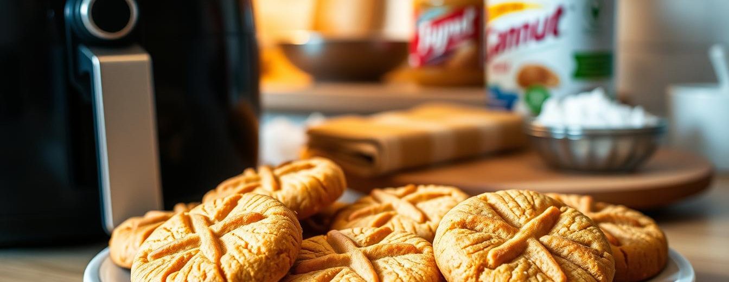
### For the brown mixing bowl near column 343, row 56 and the air fryer handle near column 124, row 130, which is farther from the camera?
brown mixing bowl

### How far back from the lens is the wooden cutting board (inches)? A rough figure will do. Number only.
32

### Let me know the depth of the metal bowl near column 595, row 146. In inches, please. A rough figure will do. Number only.
31

### how far away is the surface at column 165, row 29 from the camera in this shot
In inches, please. A rough figure will do. Number only.
27

### What distance separates the surface at column 654, row 58 from the camera (inches)? A rough figure will do. Number only.
44

### i need the depth for the surface at column 461, row 138
In inches, please. A rough figure will do. Number only.
34

